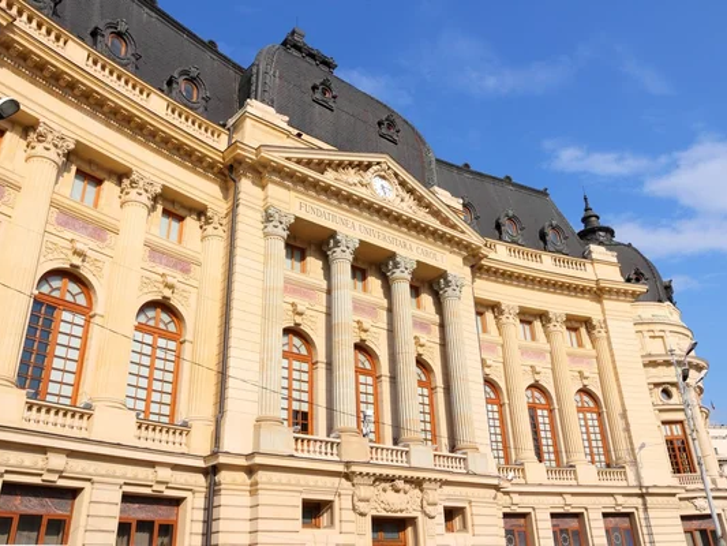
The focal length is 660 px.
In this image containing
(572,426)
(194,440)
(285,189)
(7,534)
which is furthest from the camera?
(572,426)

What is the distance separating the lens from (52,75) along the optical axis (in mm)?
18171

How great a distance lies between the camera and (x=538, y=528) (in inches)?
1015

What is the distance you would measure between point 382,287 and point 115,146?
1096 centimetres

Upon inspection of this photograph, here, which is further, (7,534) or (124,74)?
(124,74)

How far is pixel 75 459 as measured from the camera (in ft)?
52.1

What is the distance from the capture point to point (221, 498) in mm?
17547

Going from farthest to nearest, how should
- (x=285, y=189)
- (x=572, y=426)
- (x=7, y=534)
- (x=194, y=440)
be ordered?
1. (x=572, y=426)
2. (x=285, y=189)
3. (x=194, y=440)
4. (x=7, y=534)

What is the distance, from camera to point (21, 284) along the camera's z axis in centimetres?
1608

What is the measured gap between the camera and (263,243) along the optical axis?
2166 cm

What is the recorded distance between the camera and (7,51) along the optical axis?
17.3 m

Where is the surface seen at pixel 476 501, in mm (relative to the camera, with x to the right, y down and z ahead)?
(3944, 7954, 22880)

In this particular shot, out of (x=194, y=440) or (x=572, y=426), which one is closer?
(x=194, y=440)

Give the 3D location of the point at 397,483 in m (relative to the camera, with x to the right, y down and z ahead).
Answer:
(1.07, 6.58, 20.58)

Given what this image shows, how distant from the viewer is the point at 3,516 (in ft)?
48.0

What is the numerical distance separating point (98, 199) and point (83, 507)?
28.6 feet

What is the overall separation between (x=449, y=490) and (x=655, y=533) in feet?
37.3

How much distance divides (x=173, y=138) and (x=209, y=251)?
373 centimetres

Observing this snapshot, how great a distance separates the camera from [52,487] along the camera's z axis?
15.6m

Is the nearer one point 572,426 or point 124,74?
point 124,74

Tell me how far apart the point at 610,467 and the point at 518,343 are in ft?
22.2

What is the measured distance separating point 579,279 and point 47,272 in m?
23.5

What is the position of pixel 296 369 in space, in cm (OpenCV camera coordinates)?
(-221, 319, 2189)
